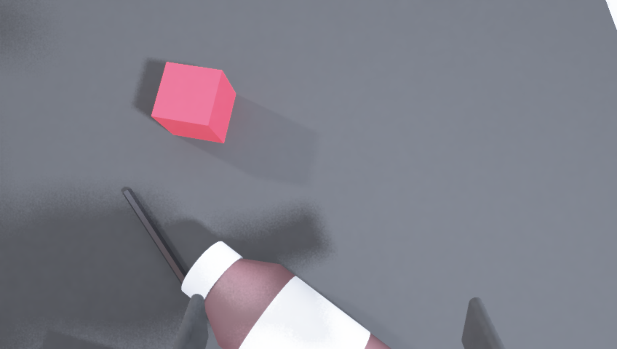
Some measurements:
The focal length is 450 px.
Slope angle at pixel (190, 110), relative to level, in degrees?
approx. 0°
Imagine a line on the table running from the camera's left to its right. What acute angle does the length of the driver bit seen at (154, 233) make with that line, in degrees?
approx. 53°
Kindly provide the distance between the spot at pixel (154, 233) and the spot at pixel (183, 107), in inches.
approx. 2.8 in
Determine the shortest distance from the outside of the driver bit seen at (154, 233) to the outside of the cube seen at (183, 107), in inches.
approx. 1.5 in
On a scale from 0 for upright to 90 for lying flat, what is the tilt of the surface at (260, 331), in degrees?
approx. 84°
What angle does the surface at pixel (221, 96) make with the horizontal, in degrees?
approx. 90°
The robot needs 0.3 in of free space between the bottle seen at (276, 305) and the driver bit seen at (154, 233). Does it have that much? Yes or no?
yes
